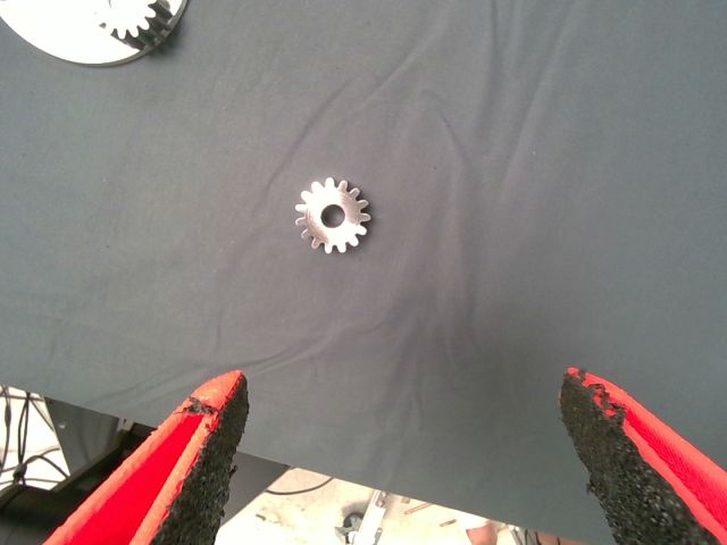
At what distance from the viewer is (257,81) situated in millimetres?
307

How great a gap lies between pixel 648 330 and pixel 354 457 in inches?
10.29

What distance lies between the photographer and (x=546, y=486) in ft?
1.215

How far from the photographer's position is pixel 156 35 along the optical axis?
0.287m

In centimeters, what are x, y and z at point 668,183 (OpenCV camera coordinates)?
(23.0, -6.4, 33.3)

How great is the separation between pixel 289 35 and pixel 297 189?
10.7 cm

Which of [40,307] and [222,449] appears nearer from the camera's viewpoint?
[222,449]

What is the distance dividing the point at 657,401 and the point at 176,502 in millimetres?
409

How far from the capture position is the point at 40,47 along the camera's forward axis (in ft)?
0.948

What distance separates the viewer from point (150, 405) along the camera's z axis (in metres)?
0.345

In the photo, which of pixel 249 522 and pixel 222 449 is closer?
pixel 222 449

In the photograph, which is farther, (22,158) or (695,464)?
(22,158)

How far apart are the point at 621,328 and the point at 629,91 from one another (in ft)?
0.601

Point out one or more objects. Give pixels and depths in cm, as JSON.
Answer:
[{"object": "larger gear", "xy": [334, 215], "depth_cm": 30.4}]

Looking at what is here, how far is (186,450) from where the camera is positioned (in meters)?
0.072

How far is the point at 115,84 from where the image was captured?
0.991ft

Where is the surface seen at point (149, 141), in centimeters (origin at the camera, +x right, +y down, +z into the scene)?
(-15.8, -8.9, 30.9)

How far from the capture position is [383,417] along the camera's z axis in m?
0.355
